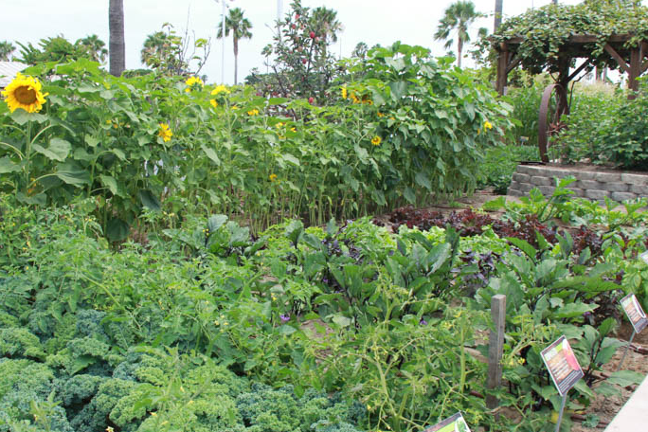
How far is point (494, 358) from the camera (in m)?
2.039
